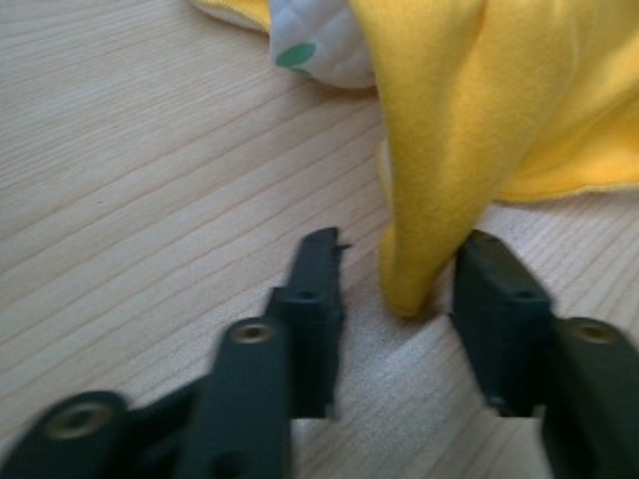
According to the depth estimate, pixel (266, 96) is 152 mm from the camera.
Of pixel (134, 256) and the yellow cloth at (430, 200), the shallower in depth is the yellow cloth at (430, 200).
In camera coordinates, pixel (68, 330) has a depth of 120 mm.
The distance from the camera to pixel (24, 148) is 149 mm.
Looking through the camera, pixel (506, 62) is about 74 mm away.
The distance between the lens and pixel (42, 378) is 114 mm.
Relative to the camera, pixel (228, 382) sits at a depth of 61 mm.
